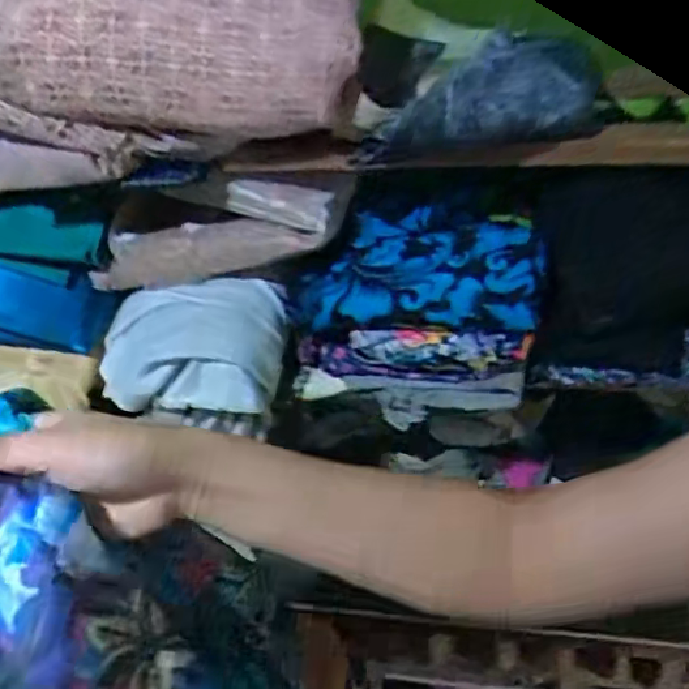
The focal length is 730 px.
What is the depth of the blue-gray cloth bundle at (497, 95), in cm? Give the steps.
Edge pixels: (366, 141), (596, 114)
Actual span ≈ 17.1 cm
Span in the image = √((596 − 366)² + (141 − 114)²) = 232 px
Distance from the camera = focal length × actual span ÷ span in the image = 730 × 17.1 ÷ 232 = 53.8 cm
